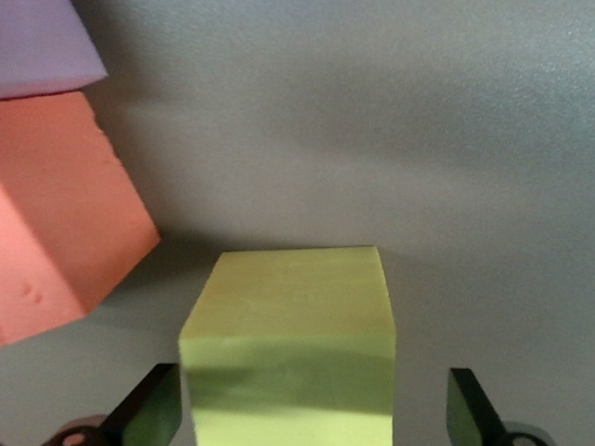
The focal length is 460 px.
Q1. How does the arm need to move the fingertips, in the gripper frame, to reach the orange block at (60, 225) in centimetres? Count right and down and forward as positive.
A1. (-7.0, -6.3, -3.1)

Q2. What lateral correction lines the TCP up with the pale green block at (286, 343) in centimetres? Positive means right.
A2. -0.6

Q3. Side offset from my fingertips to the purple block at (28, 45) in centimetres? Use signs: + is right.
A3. -7.6

